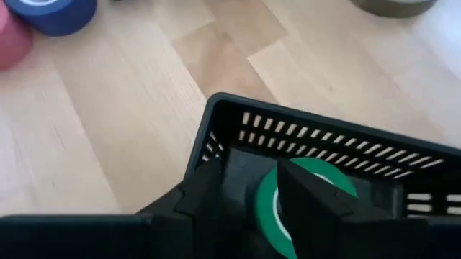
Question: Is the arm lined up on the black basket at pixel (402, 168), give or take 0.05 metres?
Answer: Nope.

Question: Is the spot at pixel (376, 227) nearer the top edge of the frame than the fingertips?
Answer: Nope.

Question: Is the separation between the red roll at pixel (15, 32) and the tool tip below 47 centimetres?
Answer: Yep.

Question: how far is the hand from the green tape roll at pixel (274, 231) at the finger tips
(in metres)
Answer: Around 0.039 metres.

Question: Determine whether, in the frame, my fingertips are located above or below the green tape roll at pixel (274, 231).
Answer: Above.

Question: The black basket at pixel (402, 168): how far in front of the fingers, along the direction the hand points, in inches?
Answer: Around 1.2 inches.

